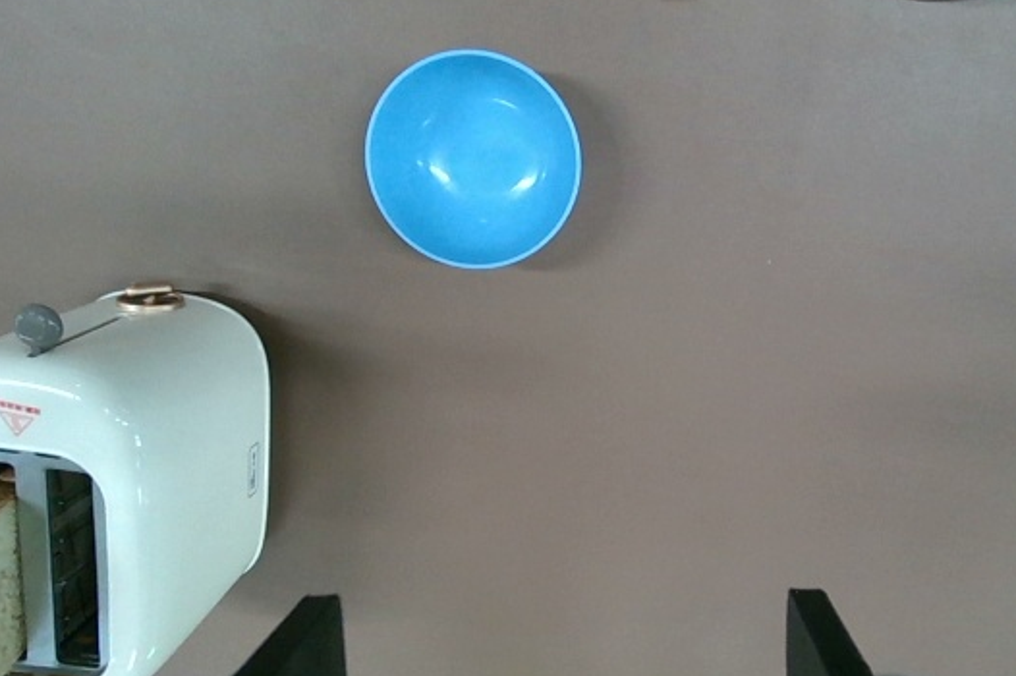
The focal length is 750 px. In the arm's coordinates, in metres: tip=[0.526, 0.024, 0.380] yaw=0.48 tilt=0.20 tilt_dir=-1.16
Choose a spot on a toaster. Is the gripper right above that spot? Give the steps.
Toaster: pixel (132, 400)
Spot straight below the gripper: (607, 256)
Error right in the image ≈ -0.260 m
Error up in the image ≈ -0.044 m
Image right, in the arm's axes = (cos(yaw), sin(yaw)) = (cos(0.48), sin(0.48)) = (0.887, 0.462)
Image up, in the arm's axes = (-sin(yaw), cos(yaw)) = (-0.462, 0.887)
Move = error right × image right + error up × image up = -0.260 × (0.887, 0.462) + (-0.044) × (-0.462, 0.887) = (-0.210, -0.159) m
Target = tip + move = (0.526, 0.024) + (-0.210, -0.159) = (0.316, -0.135) m
Distance to move = √((-0.210)² + (-0.159)²) = 0.263 m
Lined up (within 0.02 m)? 0.263 ≥ 0.02, so no
